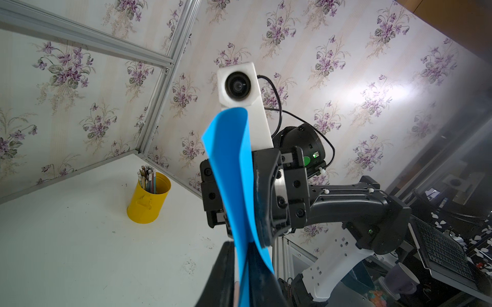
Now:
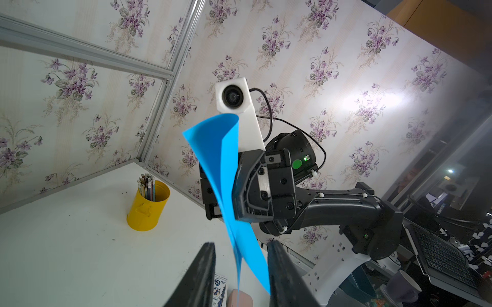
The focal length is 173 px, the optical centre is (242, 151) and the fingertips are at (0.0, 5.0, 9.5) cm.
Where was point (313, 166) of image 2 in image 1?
[321, 164]
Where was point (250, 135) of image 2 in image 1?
[261, 132]
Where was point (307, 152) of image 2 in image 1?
[317, 148]
